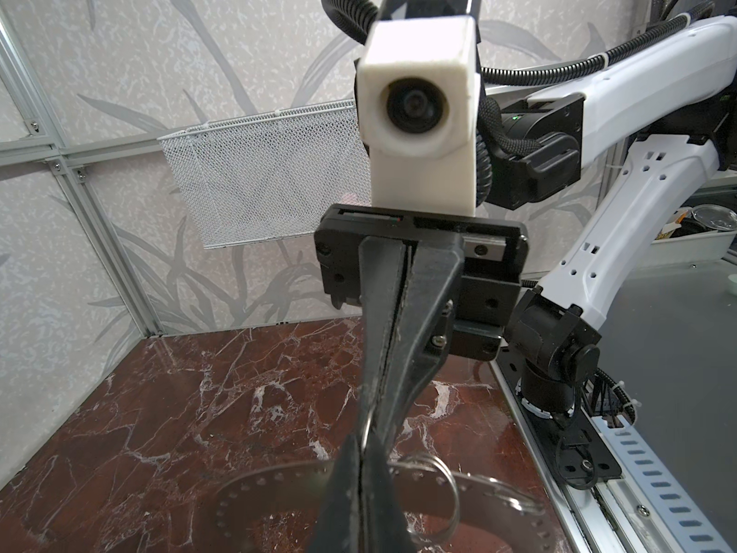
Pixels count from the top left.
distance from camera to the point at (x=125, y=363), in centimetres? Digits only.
61.8

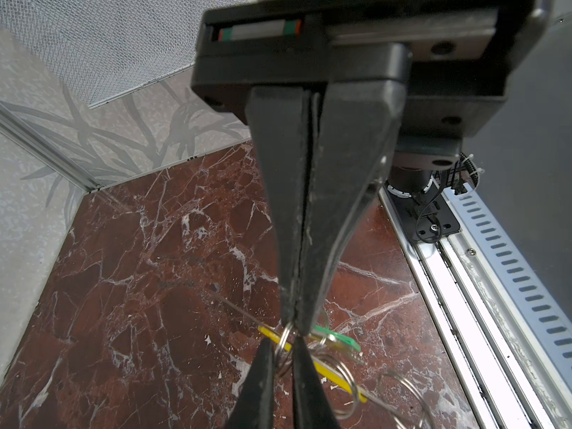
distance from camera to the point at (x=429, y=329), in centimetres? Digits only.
29.9

